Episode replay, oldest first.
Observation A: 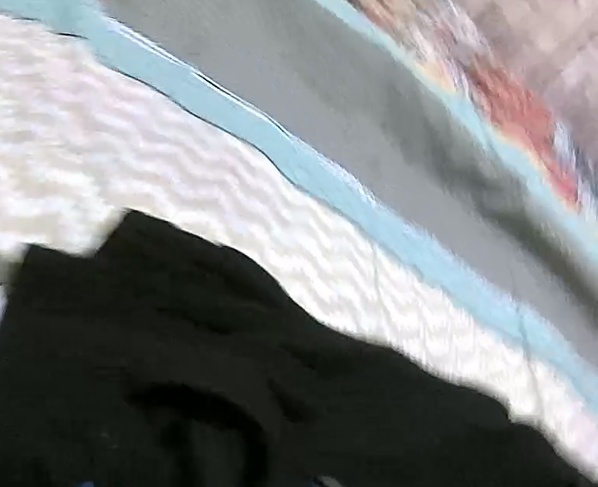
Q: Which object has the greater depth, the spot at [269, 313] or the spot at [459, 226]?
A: the spot at [459, 226]
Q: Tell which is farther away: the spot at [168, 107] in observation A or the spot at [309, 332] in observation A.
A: the spot at [168, 107] in observation A
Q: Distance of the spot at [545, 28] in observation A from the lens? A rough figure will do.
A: 1338 mm
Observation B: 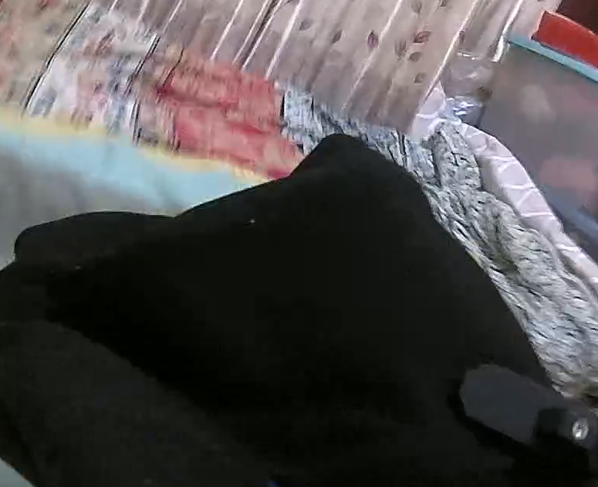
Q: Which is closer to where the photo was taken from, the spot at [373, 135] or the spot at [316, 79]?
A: the spot at [373, 135]
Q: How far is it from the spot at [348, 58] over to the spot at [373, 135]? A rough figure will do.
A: 289 mm
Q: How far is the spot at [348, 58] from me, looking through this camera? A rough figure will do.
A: 1369 mm
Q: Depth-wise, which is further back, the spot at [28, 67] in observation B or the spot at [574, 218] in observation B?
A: the spot at [574, 218] in observation B
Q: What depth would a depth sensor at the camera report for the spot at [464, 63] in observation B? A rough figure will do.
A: 1430 mm
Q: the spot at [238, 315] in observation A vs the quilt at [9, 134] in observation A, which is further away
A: the quilt at [9, 134] in observation A
